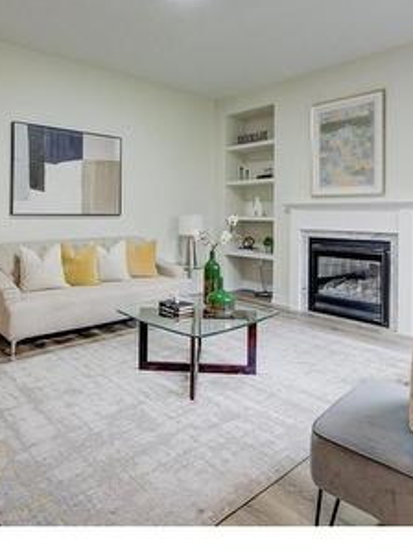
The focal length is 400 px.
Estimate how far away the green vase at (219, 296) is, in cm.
270.3
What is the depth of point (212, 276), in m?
2.75
